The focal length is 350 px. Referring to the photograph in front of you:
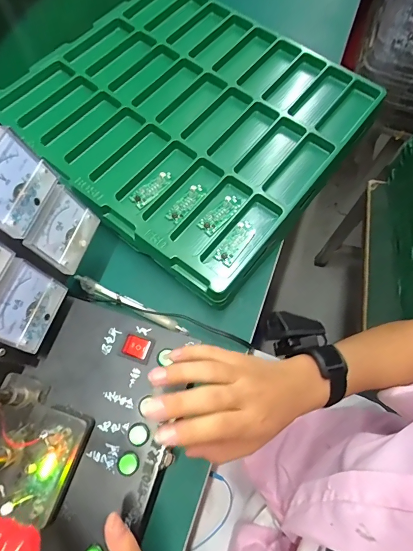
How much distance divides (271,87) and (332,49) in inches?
12.89

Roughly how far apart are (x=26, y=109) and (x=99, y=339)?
321 mm

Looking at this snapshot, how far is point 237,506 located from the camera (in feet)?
1.59

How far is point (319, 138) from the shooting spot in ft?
1.47

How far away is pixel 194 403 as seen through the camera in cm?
23.6

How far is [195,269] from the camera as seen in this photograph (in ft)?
1.25

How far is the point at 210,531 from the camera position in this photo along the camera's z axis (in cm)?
45.1

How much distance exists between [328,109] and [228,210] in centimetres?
22.9

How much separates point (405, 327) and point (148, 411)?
0.29 meters

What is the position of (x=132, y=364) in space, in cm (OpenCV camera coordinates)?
(-7.0, 8.4, 33.4)

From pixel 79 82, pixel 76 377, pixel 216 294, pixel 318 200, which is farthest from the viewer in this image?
pixel 318 200

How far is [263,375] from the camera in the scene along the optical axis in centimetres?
29.2

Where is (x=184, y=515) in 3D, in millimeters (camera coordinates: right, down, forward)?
(-21, 226, 332)

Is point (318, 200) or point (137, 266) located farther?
point (318, 200)

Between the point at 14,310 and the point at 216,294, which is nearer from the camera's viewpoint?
the point at 14,310

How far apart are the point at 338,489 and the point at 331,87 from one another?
49.0 centimetres

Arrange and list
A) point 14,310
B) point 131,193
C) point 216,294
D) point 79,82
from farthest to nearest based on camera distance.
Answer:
1. point 79,82
2. point 131,193
3. point 216,294
4. point 14,310

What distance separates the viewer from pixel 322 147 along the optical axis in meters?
0.45

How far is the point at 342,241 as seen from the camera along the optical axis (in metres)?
1.08

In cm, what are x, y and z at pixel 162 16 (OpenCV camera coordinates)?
(-6.7, -39.3, 53.7)

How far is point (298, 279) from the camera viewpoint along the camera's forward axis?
126.8cm

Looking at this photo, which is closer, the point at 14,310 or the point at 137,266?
the point at 14,310
